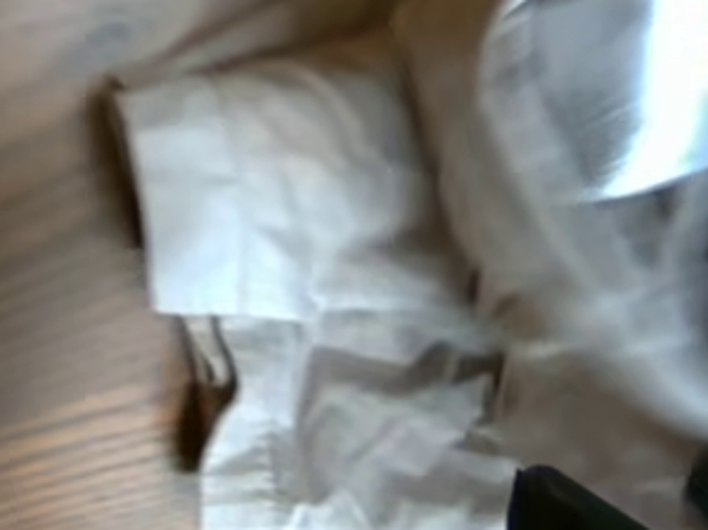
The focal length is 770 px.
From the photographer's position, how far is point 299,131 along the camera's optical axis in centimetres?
23.5

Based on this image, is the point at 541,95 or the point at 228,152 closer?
the point at 541,95

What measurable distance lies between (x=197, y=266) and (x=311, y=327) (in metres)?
0.051

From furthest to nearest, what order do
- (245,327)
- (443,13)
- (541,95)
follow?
(245,327), (443,13), (541,95)

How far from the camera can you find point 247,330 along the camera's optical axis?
9.82 inches

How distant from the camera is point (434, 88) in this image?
0.231 m

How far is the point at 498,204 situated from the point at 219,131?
83 millimetres

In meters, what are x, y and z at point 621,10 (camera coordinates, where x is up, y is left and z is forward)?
(0.061, -0.063, 0.190)

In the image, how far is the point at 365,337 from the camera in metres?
0.270

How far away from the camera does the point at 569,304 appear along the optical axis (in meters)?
0.219

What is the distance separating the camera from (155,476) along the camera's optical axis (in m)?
0.270

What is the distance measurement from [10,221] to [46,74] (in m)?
0.046

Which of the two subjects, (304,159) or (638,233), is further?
(304,159)

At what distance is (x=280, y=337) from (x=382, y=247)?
0.147ft

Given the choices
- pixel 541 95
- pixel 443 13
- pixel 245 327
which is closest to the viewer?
pixel 541 95

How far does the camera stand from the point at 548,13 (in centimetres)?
19.6

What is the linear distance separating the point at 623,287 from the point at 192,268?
11.8cm

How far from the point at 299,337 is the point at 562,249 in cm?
9.0

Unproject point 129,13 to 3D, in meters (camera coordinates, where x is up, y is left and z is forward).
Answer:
(0.075, 0.067, 0.218)

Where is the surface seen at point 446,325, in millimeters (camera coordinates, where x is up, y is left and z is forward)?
(-21, -31, 279)

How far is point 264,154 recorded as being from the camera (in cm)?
23.1

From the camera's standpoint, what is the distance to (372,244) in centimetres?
25.6

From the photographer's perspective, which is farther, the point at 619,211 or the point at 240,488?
the point at 240,488
